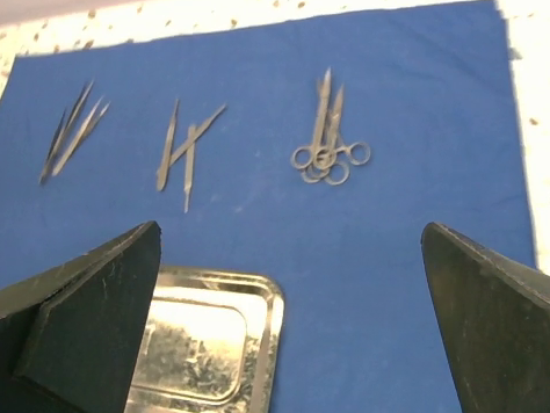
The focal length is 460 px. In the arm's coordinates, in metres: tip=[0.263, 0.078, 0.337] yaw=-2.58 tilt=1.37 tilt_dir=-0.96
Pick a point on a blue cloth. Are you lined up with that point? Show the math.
Blue cloth: at (363, 382)
Going straight down, the gripper lands at: (387, 356)
Error right in the picture ≈ -0.023 m
Error up in the picture ≈ -0.022 m
Picture right, in the arm's axes = (cos(yaw), sin(yaw)) = (cos(-2.58), sin(-2.58)) = (-0.846, -0.533)
Picture up, in the arm's axes = (-sin(yaw), cos(yaw)) = (0.533, -0.846)
Move = error right × picture right + error up × picture up = -0.023 × (-0.846, -0.533) + (-0.022) × (0.533, -0.846) = (0.008, 0.031) m
Goal = tip + move = (0.263, 0.078) + (0.008, 0.031) = (0.271, 0.109) m
Distance to move = √(0.008² + 0.031²) = 0.032 m
Lined up (within 0.02 m)? 0.032 ≥ 0.02, so no
